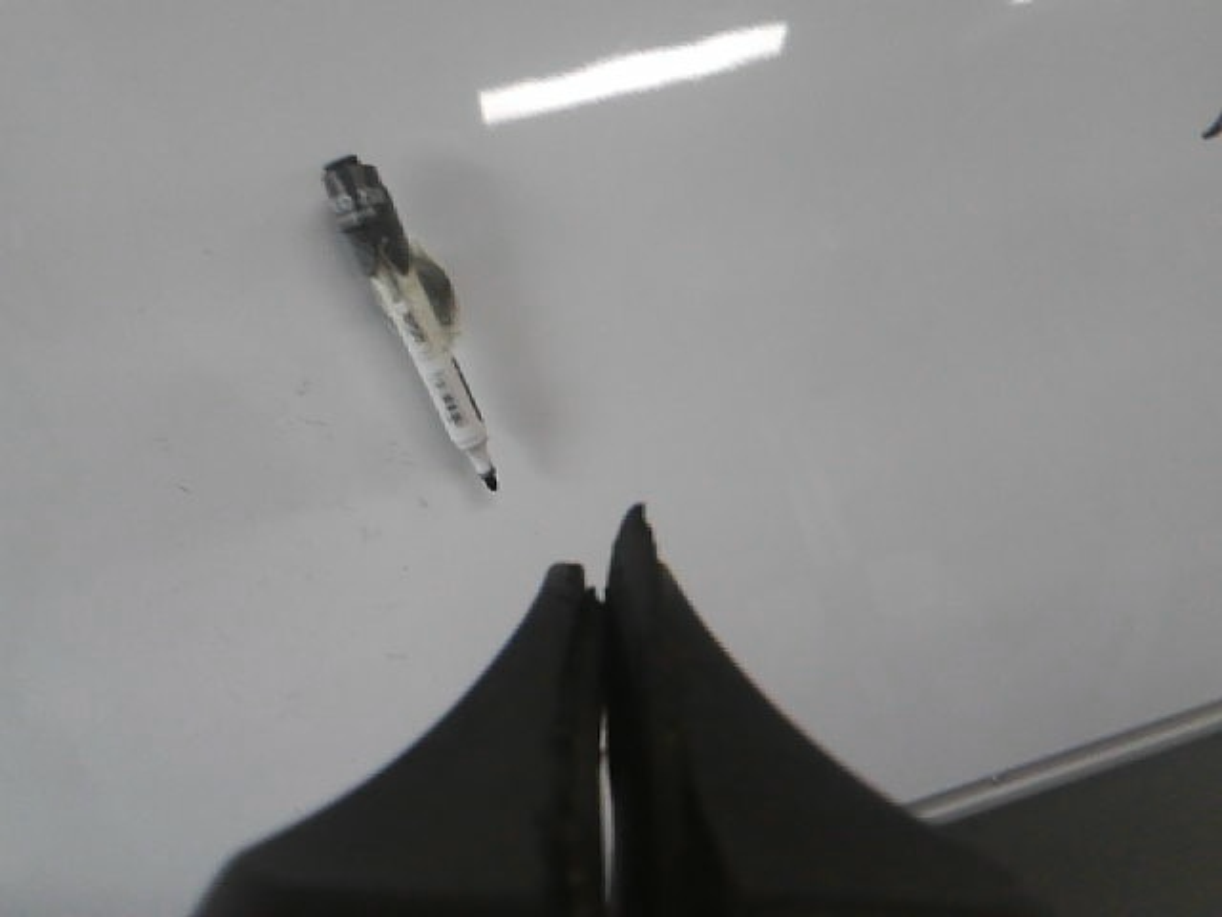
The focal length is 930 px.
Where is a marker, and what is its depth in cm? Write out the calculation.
Position in the image: (413, 291)
Edges: (343, 158), (486, 428)
Apparent size = sqrt((486 - 343)**2 + (428 - 158)**2) = 306 px
Actual size ~ 11.2 cm
Distance = focal length * actual size / apparent size = 930 * 11.2 / 306 = 34.0 cm
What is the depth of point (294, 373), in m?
0.369
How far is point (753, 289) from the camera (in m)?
0.394
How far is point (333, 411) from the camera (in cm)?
37.6
